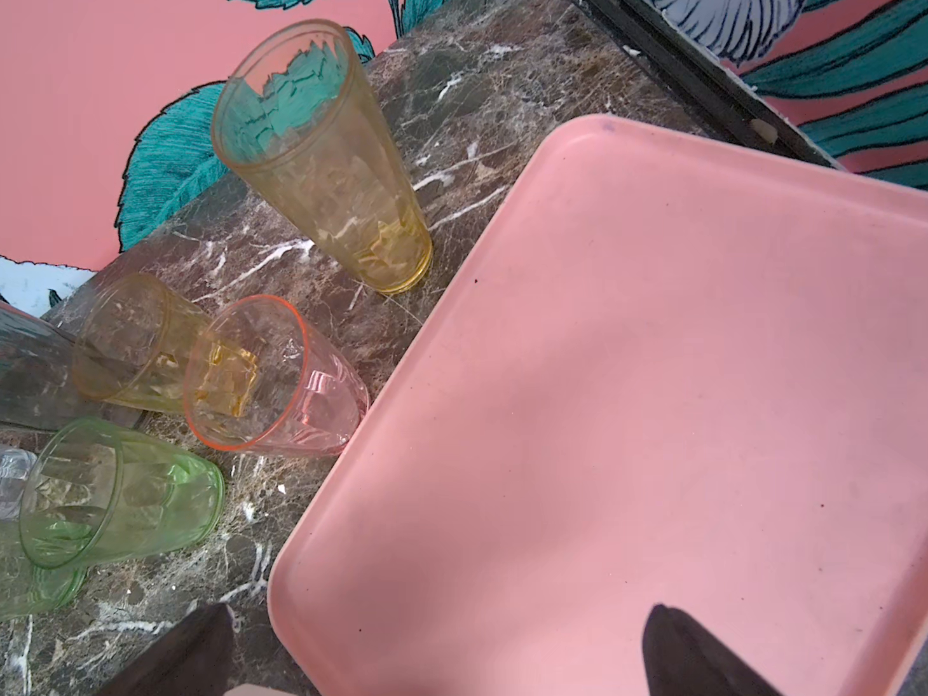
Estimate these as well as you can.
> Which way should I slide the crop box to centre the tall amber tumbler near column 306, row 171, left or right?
left
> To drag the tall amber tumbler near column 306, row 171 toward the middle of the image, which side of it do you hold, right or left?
right
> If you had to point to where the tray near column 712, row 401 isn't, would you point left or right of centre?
left
